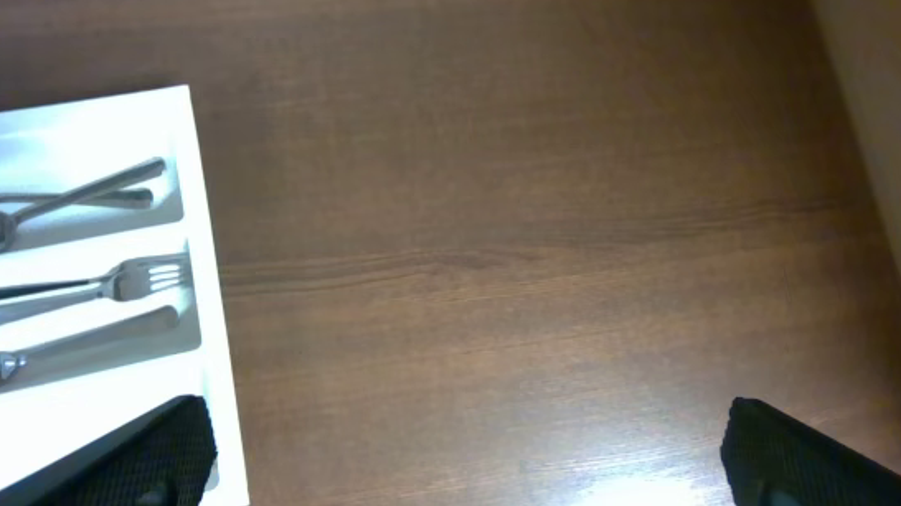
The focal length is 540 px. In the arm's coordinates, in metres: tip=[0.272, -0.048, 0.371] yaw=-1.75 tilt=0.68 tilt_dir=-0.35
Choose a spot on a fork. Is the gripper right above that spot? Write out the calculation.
Fork: at (149, 276)
Where the gripper would land: (402, 371)
Error right in the picture ~ -0.215 m
Error up in the picture ~ 0.077 m
Picture right, in the arm's axes = (cos(yaw), sin(yaw)) = (cos(-1.75), sin(-1.75)) = (-0.178, -0.984)
Picture up, in the arm's axes = (-sin(yaw), cos(yaw)) = (0.984, -0.178)
Move = error right * picture right + error up * picture up = -0.215 * (-0.178, -0.984) + 0.077 * (0.984, -0.178) = (0.114, 0.198) m
New position = tip + move = (0.272, -0.048) + (0.114, 0.198) = (0.386, 0.150) m
Distance to move = sqrt(0.114**2 + 0.198**2) = 0.228 m
Lined up (within 0.02 m)? 0.228 >= 0.02, so no
